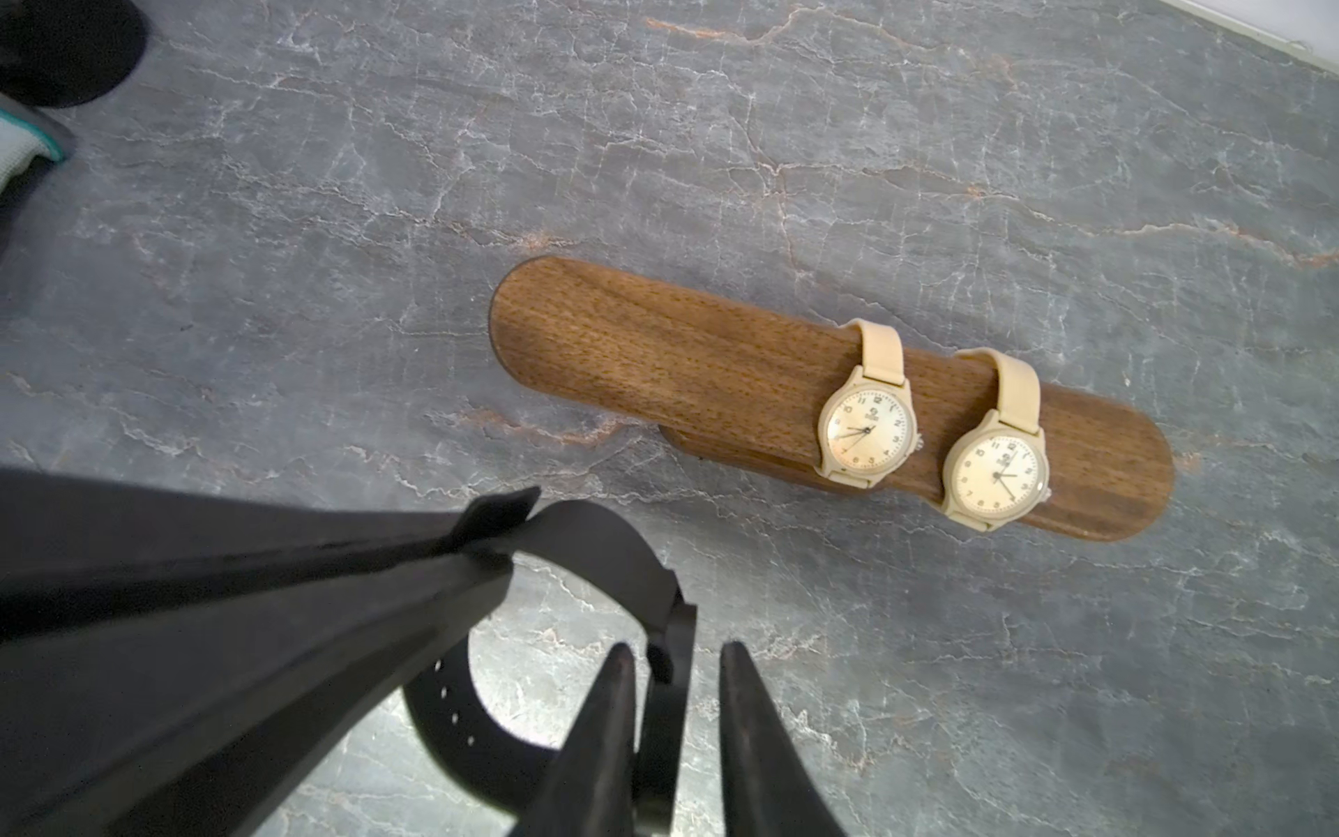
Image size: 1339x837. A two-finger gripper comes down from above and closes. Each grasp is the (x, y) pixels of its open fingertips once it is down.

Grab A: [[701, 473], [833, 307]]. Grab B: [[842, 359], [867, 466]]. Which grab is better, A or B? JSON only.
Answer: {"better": "A", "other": "too_narrow"}

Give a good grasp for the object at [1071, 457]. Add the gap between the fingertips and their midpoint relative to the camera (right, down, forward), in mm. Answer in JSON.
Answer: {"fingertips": [[792, 504], [833, 305]], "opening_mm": 80, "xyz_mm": [57, -3, 189]}

